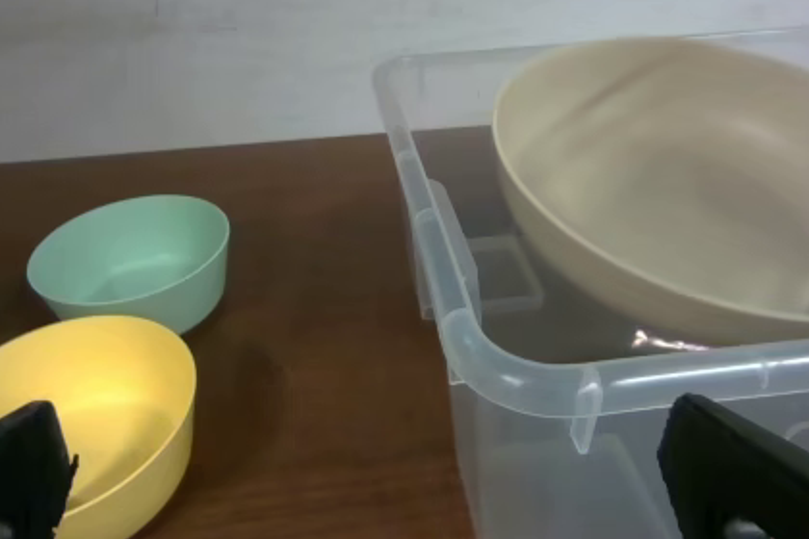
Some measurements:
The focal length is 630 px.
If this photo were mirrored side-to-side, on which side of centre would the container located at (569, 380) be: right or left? left
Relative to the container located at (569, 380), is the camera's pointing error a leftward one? yes
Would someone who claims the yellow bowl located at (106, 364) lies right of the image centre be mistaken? yes
